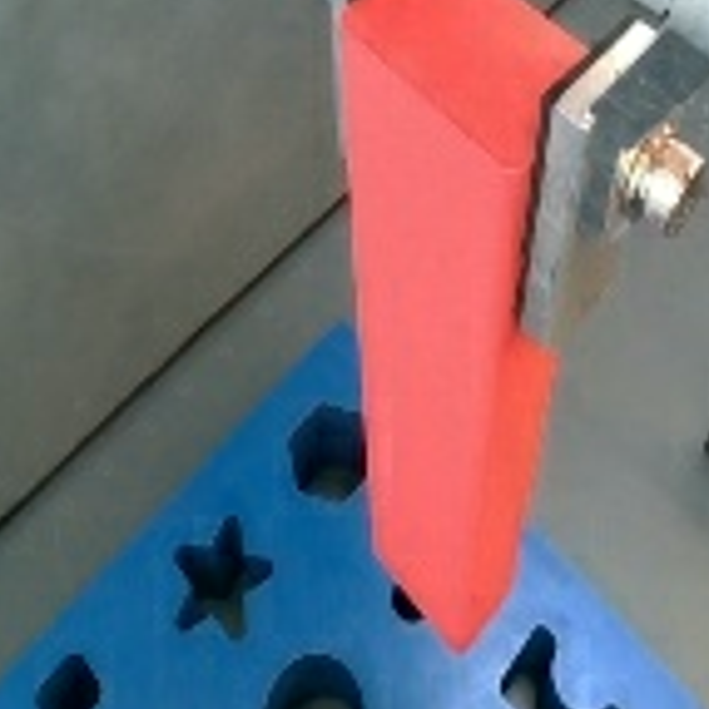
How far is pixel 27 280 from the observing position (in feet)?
1.380

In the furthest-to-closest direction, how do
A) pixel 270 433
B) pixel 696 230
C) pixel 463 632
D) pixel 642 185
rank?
pixel 696 230 → pixel 270 433 → pixel 463 632 → pixel 642 185

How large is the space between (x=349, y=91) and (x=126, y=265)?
0.330m

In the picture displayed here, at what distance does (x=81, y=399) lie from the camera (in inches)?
17.32

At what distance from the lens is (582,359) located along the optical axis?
1.514ft

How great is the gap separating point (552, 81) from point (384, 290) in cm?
5.3

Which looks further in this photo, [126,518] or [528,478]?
[126,518]

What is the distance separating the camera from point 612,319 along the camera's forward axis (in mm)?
474

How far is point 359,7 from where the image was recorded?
0.445 ft

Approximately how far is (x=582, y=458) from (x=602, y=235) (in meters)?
0.338

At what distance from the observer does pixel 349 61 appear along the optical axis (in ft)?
0.450

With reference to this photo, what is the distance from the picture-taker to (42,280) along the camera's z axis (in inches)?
16.69

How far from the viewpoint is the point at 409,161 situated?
0.136m

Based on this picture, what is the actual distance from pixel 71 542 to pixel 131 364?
8.0 cm

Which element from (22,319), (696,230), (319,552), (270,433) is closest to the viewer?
(319,552)

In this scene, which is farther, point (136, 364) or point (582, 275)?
point (136, 364)

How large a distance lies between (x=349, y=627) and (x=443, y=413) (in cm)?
19.6

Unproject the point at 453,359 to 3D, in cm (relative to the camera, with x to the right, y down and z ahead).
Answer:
(2.0, 0.1, 15.5)

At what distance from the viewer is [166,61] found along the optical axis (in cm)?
44.9

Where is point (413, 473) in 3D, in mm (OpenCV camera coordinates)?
(15, 23, 198)

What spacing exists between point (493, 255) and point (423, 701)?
23.8 centimetres

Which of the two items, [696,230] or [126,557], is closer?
[126,557]

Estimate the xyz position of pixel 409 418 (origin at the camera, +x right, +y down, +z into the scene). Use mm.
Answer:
(13, 11, 185)
